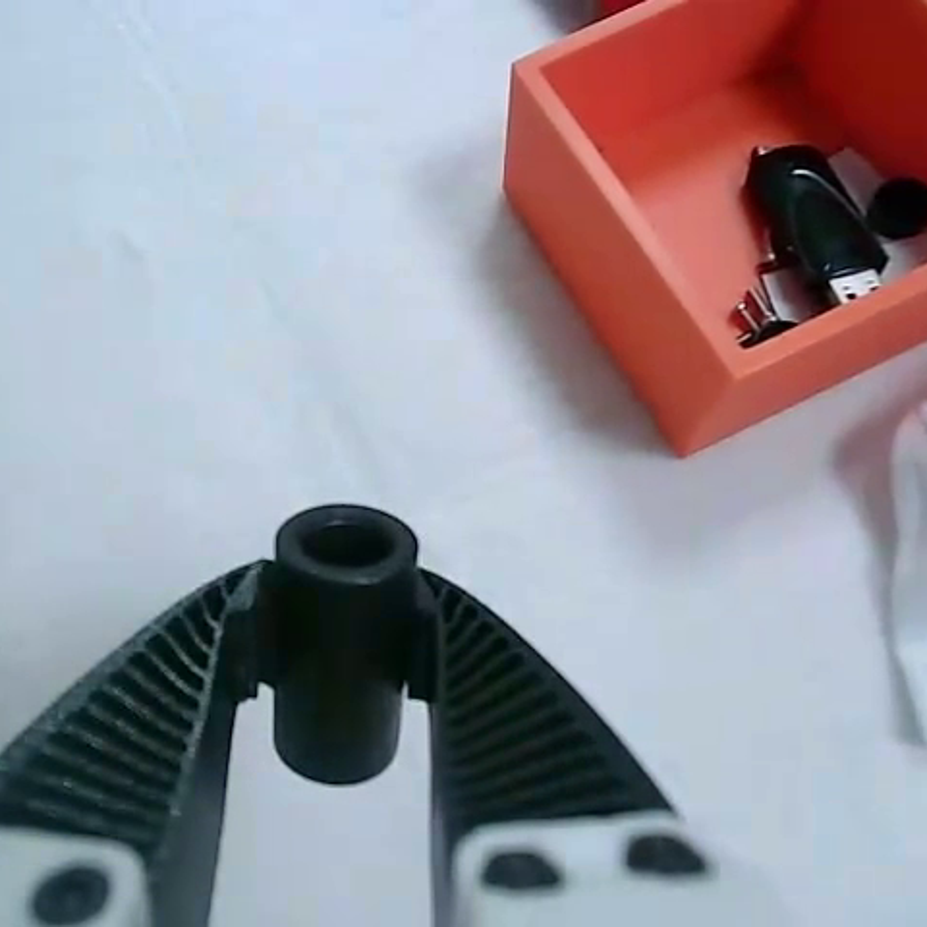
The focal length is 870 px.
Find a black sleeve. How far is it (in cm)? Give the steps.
Pixel: (340, 698)
Edges: (348, 505), (348, 785)
Apparent size = 785 - 505 = 280 px
Real size ≈ 4.4 cm
Depth = focal length × real size / apparent size = 870 × 4.4 / 280 = 13.7 cm
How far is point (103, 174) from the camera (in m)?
0.29
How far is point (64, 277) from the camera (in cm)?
27.6
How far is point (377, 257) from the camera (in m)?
0.27
